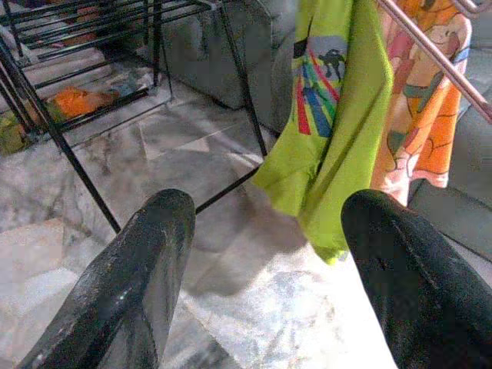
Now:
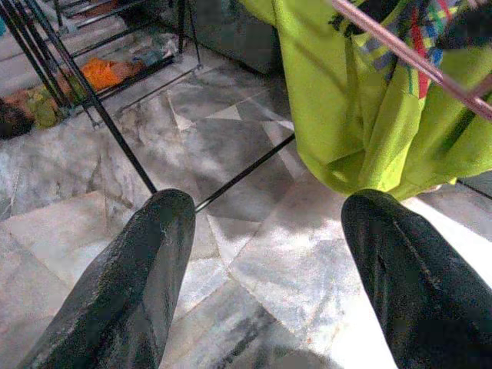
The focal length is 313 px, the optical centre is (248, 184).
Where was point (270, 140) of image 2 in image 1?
[235, 172]
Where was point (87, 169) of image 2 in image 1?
[48, 196]
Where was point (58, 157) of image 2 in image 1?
[20, 183]
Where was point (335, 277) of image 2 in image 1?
[291, 310]
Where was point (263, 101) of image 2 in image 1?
[232, 134]
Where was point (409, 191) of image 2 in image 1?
hidden
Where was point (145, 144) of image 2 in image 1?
[112, 173]
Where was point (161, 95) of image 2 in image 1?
[133, 125]
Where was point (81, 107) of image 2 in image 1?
[48, 134]
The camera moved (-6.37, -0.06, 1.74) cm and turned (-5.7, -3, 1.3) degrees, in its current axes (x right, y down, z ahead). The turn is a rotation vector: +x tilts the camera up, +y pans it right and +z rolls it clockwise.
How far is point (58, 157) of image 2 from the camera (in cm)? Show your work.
Match in image 1: (20, 183)
Lens distortion: small
Without the rotation = (20, 183) rotated by (5.7, 3, -1.3) degrees = (43, 157)
Shift in x = 43 - 58 = -15 px
Pixels from centre = 43 - 248 = -205 px
Depth = (focal length * move right - pixels from centre * move ahead) / shift = (313 * (-6.37) - (-205) * 1.74) / (-15) = (-1993.81 - (-356.7)) / (-15) = -1637.11 / (-15) = 109.1 cm
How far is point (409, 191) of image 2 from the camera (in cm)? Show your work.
Match in image 1: hidden, so can't triangulate
Depth by eye: about 62.0 cm
